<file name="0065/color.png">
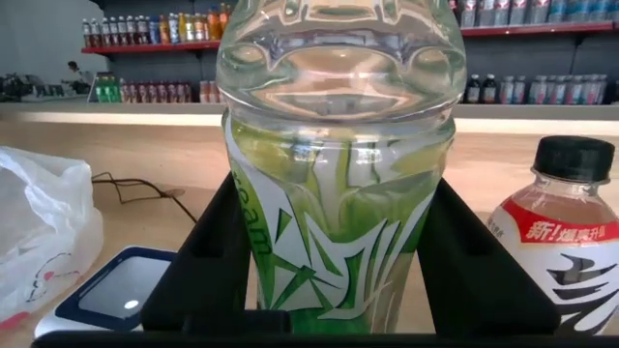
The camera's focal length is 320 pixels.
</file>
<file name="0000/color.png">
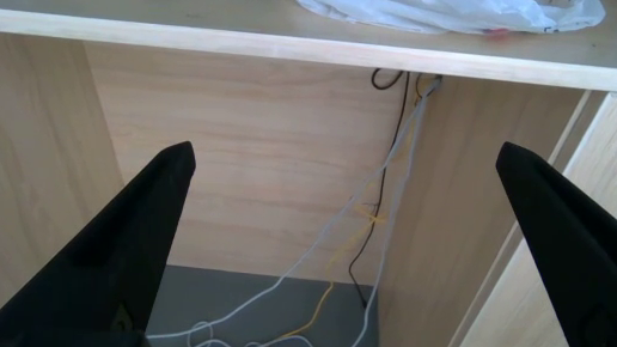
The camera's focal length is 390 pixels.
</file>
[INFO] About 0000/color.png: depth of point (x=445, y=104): 68.7 cm.
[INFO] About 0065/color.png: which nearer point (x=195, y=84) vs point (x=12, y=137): Point (x=12, y=137).
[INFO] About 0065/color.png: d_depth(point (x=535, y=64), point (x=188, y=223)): 121.2 cm.
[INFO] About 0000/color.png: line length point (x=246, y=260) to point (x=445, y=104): 77.4 cm.
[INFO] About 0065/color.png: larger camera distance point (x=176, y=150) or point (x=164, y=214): Point (x=176, y=150).
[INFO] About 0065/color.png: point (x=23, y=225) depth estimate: 45.6 cm.
